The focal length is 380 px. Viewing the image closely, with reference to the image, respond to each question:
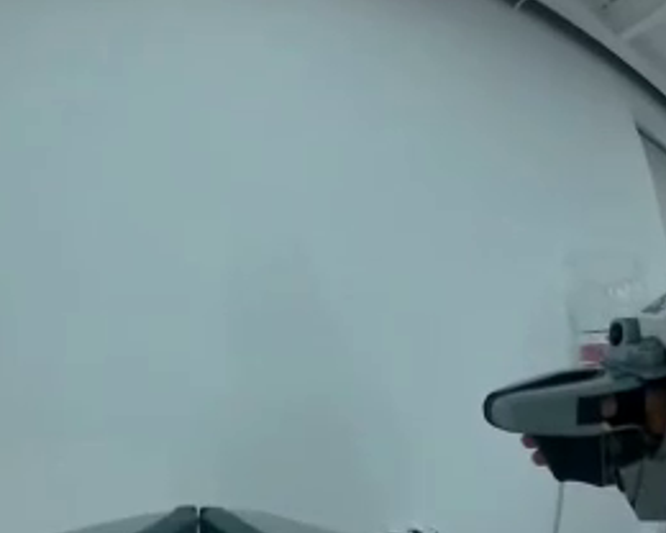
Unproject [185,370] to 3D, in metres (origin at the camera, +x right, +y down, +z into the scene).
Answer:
(-0.299, 0.218, 0.745)

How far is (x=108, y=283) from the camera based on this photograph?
28.03 inches

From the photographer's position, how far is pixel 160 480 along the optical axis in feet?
2.180

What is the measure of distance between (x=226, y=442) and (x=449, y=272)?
2.460ft

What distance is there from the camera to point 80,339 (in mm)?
657

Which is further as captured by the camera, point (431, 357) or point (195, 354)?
point (431, 357)

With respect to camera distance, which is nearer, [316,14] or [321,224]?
[321,224]

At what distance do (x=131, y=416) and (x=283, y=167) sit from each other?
0.689 m

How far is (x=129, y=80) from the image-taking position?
0.844 metres

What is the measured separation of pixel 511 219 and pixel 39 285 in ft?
4.494

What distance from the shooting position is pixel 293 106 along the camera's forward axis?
40.66 inches

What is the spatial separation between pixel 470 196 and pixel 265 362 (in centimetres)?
82.2

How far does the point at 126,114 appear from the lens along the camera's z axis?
2.690 feet

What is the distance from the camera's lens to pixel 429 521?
0.938m

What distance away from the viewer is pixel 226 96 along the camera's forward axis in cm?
95.2

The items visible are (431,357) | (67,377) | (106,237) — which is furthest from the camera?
(431,357)

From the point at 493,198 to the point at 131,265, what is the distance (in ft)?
3.628

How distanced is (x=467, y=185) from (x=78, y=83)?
113.6cm

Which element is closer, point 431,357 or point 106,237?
point 106,237

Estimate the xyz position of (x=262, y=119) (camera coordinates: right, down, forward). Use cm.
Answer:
(-16.5, -38.4, 97.9)

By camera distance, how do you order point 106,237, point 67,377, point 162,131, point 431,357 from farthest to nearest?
point 431,357, point 162,131, point 106,237, point 67,377

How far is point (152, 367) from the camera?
714 mm

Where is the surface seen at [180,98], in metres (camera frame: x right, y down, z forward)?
(-0.354, -0.434, 0.892)
